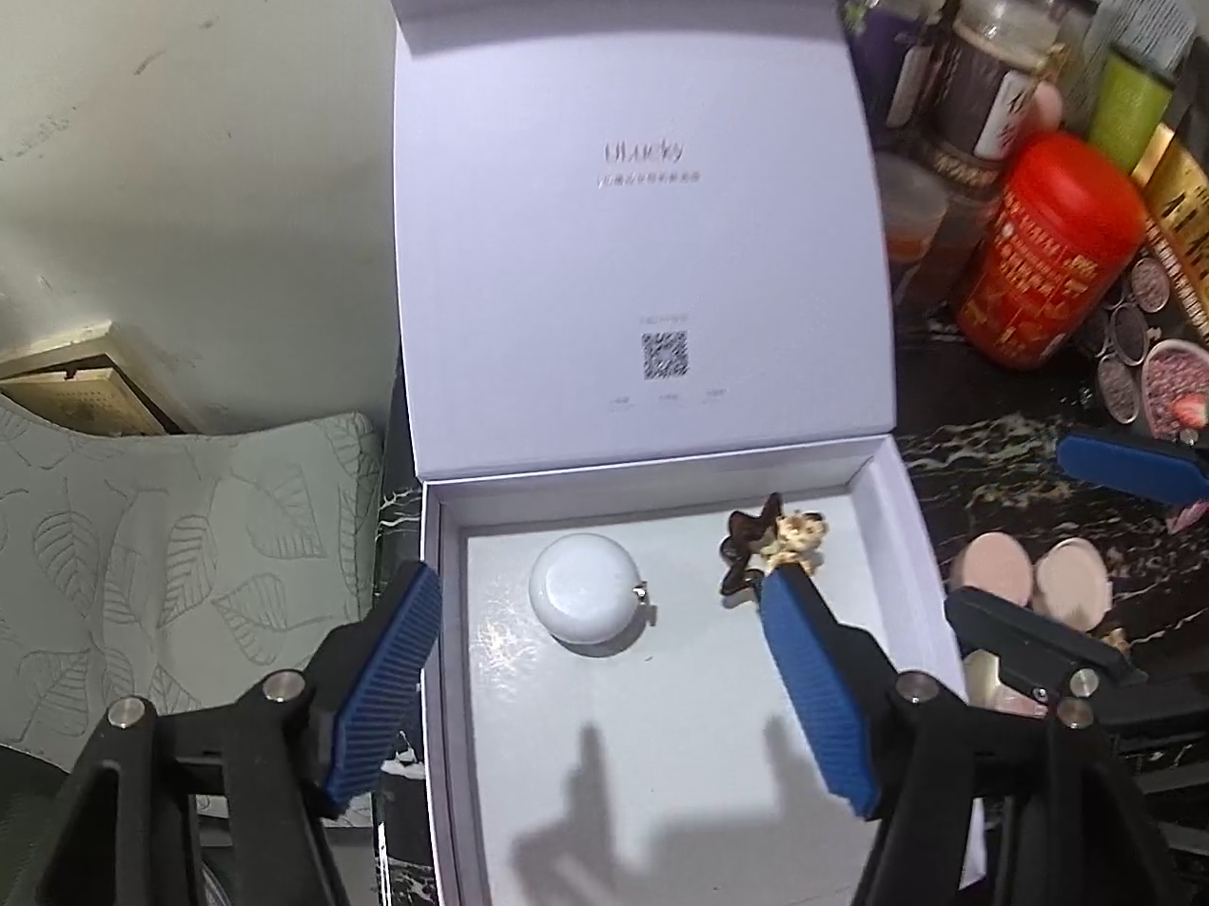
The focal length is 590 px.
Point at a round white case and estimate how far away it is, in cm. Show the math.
Location: (585, 587)
Edges: (545, 548), (625, 628)
Span in pixels = sqrt((625 - 545)^2 + (628 - 548)^2) = 113 px
Physical span: about 5.0 cm
Distance = focal length * physical span / span in pixels = 590 * 5.0 / 113 = 26.1 cm
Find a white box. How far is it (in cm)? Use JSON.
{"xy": [457, 752], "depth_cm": 22.3}
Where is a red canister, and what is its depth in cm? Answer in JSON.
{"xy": [1051, 250], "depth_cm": 26.6}
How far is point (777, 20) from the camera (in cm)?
23.4
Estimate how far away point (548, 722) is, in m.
0.245
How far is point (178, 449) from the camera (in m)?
0.620
